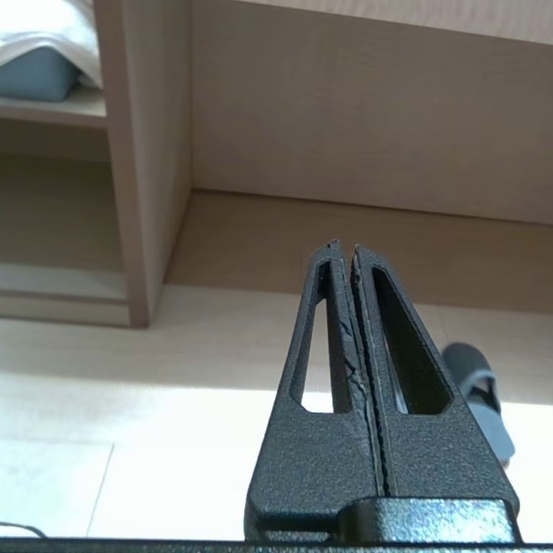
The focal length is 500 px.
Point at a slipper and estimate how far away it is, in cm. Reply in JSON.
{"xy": [465, 362], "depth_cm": 93.3}
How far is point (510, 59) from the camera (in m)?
1.162
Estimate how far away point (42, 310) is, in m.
0.928
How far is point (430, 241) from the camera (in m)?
1.314
